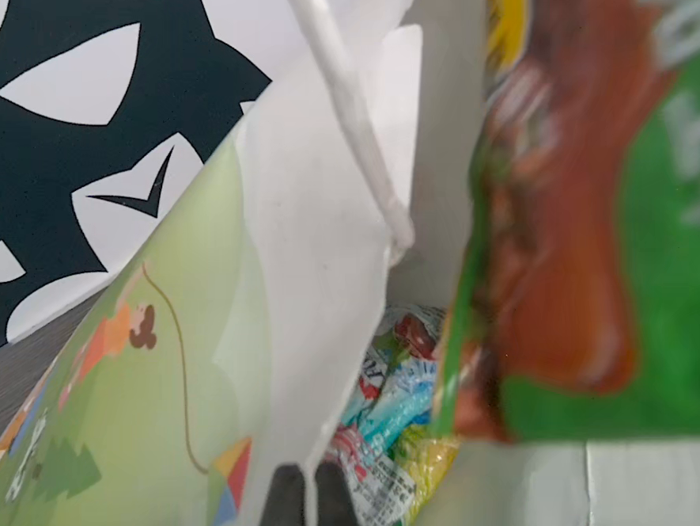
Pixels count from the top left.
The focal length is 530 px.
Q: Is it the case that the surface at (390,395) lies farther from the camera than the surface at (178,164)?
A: No.
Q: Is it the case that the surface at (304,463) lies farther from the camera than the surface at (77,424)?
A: No.
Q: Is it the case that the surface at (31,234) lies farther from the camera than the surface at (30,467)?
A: Yes.
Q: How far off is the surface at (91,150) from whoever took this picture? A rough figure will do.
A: 42 centimeters.
